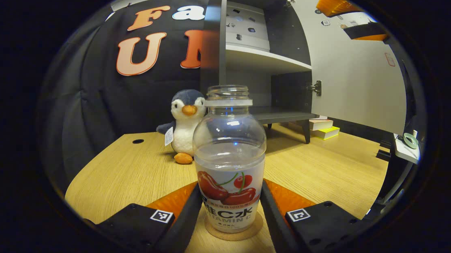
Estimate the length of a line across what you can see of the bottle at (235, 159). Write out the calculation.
Actual size ≈ 5.9 cm
Edges: (194, 159), (265, 159)
Size in the image = 265 − 194 = 71 px
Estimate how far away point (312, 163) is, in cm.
31.0
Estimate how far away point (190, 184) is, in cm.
12.6
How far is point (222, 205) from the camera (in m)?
0.10
